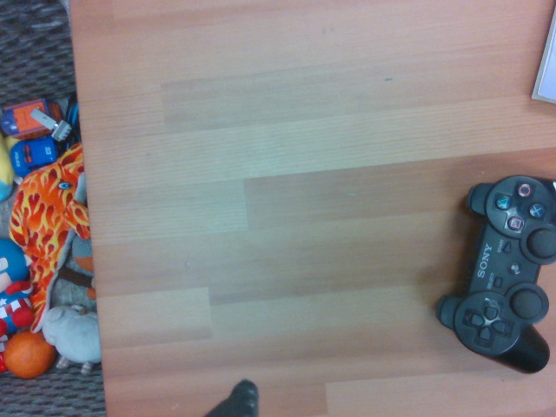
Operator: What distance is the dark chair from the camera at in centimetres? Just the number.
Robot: Not in the image
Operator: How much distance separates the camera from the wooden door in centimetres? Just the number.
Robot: Not in view
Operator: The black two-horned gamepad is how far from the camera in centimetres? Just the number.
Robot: 38.2
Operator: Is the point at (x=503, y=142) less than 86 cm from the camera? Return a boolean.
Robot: True
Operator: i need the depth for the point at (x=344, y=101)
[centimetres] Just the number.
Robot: 43.4
